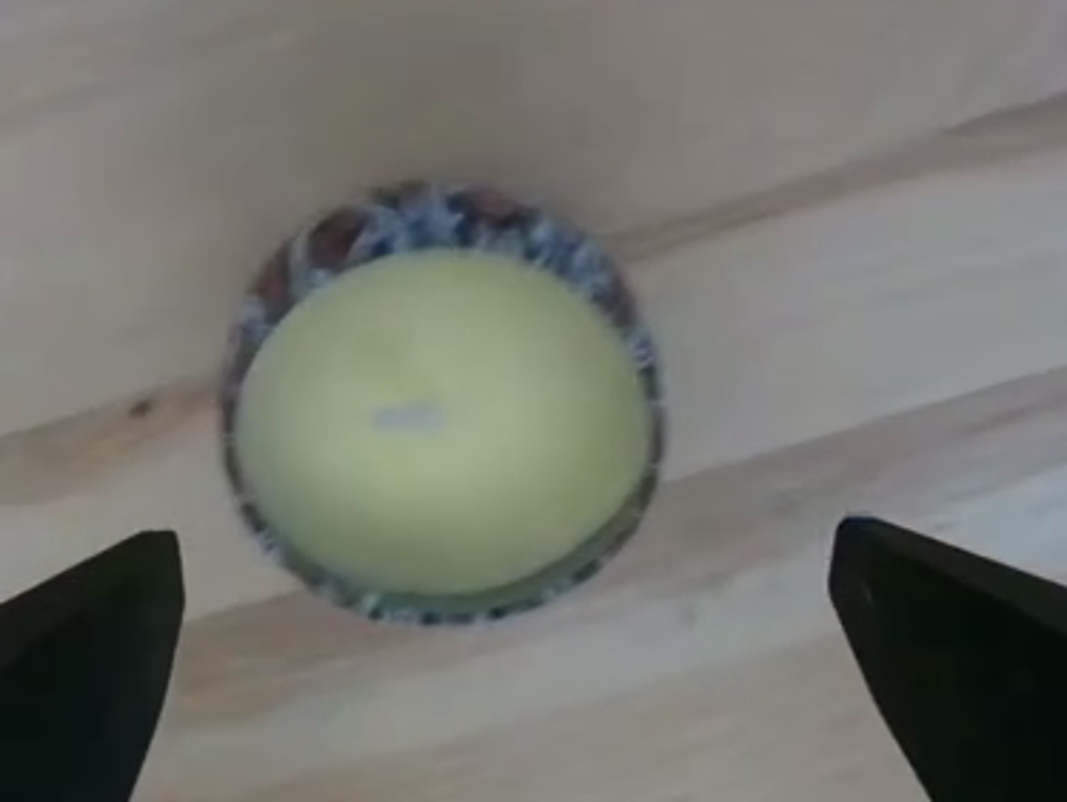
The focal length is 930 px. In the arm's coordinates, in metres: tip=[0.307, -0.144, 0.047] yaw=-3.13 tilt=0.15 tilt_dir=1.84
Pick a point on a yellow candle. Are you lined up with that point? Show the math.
Yellow candle: pixel (443, 412)
Spot straight below the gripper: (481, 451)
Gap right in the picture: about -0.006 m
Gap up in the picture: about 0.006 m
Picture right, in the arm's axes = (cos(yaw), sin(yaw)) = (cos(-3.13), sin(-3.13)) = (-1.000, -0.012)
Picture up, in the arm's axes = (-sin(yaw), cos(yaw)) = (0.012, -1.000)
Move = gap right * picture right + gap up * picture up = -0.006 * (-1.000, -0.012) + 0.006 * (0.012, -1.000) = (0.006, -0.006) m
Goal = tip + move = (0.307, -0.144) + (0.006, -0.006) = (0.313, -0.150) m
Length of the move = sqrt(0.006^2 + (-0.006)^2) = 0.008 m
Lined up (within 0.02 m)? 0.008 < 0.02, so yes
